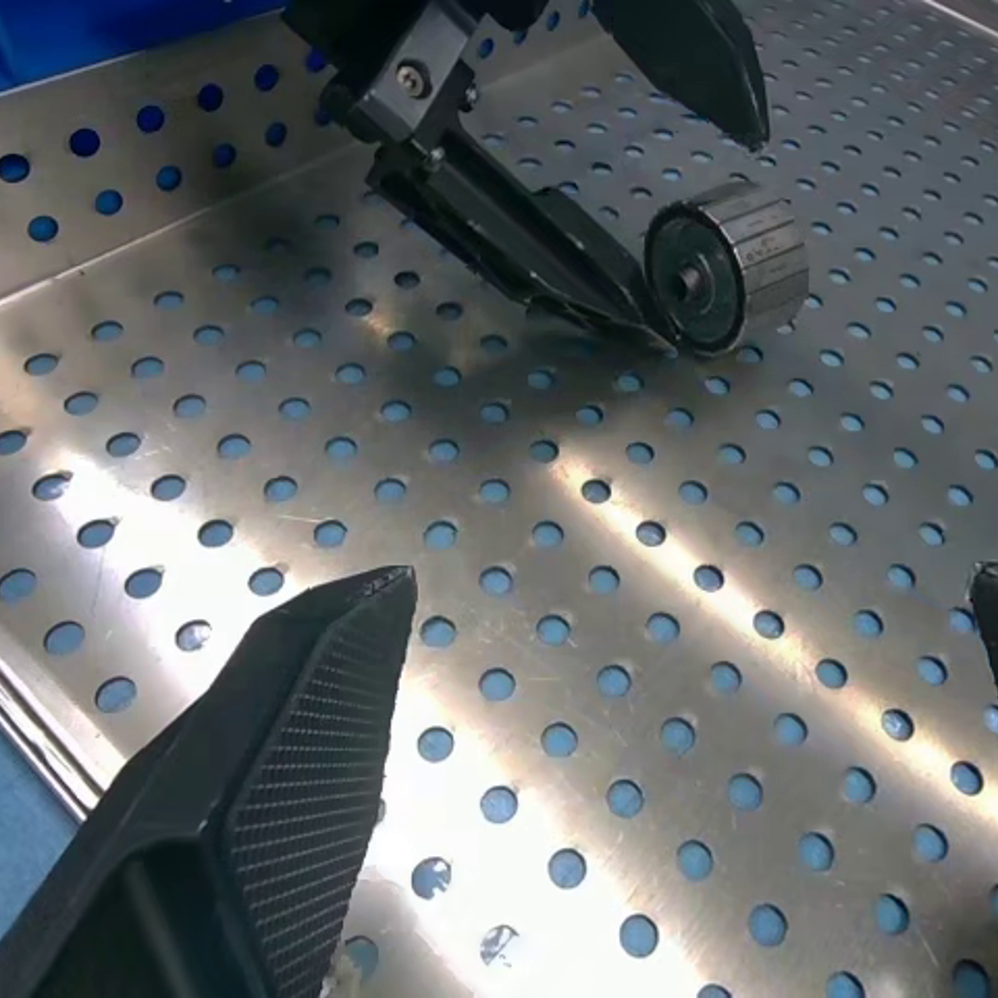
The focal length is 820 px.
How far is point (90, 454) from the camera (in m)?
0.182
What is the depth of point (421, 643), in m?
0.173
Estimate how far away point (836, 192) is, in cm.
29.0
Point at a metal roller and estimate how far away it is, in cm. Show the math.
Location: (726, 254)
Edges: (656, 297), (800, 231)
Span in the image = √((800 − 656)² + (297 − 231)²) = 158 px
Actual span ≈ 4.2 cm
Depth = focal length × actual span / span in the image = 820 × 4.2 / 158 = 21.8 cm
